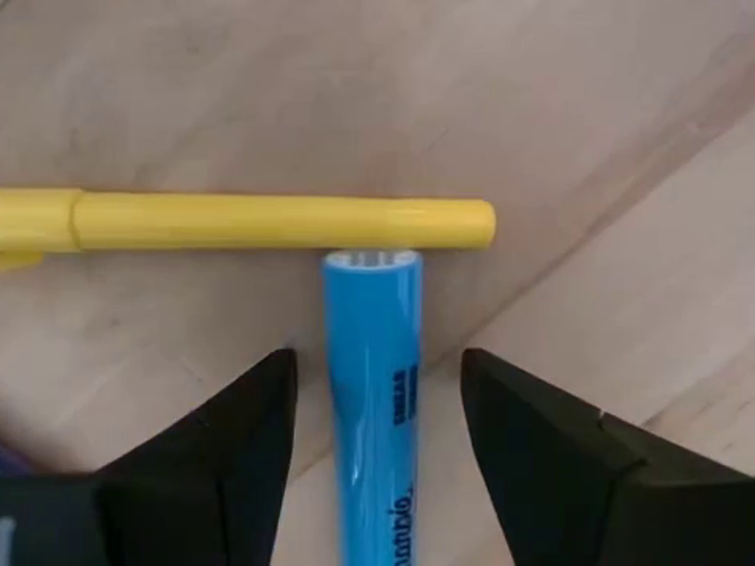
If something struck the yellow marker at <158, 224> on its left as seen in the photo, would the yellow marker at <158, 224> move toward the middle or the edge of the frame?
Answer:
the middle
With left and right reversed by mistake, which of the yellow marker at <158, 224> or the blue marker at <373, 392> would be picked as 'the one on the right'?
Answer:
the yellow marker
